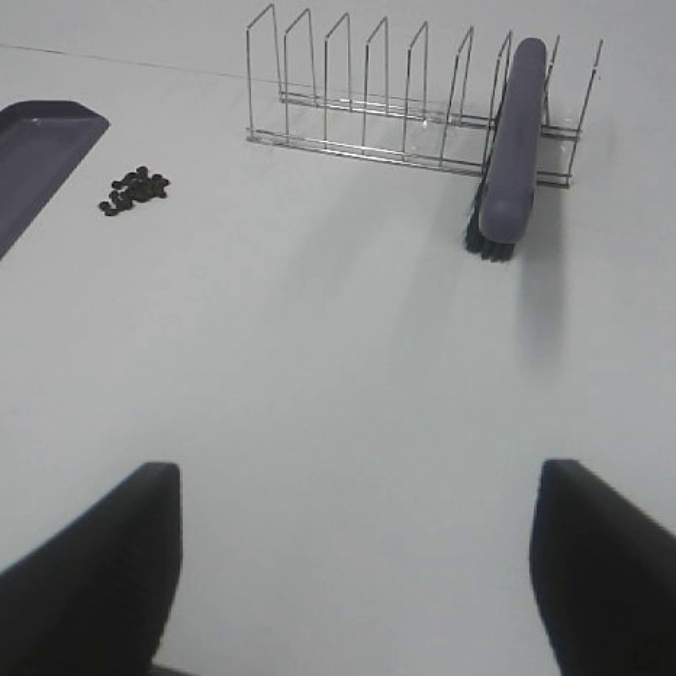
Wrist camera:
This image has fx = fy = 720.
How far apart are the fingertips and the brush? 39.7 centimetres
